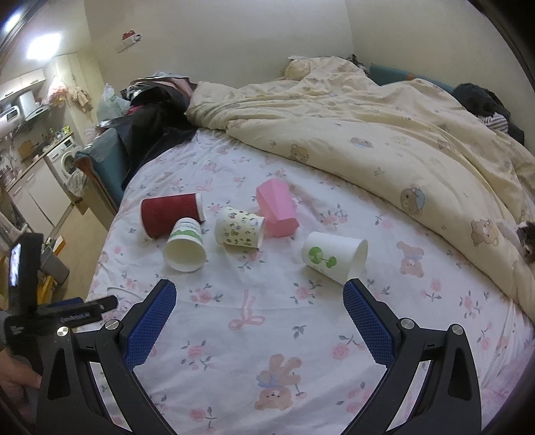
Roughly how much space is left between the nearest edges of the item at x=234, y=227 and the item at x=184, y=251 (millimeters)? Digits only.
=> 22
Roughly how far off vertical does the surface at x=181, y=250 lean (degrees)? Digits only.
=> 14
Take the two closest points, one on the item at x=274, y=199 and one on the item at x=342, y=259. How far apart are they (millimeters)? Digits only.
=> 52
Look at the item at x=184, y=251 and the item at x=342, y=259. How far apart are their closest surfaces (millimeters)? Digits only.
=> 150
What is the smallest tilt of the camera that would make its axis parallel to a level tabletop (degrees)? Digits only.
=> 44
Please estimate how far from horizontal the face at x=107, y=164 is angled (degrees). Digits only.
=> 89
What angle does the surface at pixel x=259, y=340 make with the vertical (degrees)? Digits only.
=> 90
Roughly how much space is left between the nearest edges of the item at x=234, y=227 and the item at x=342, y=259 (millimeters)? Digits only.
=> 68
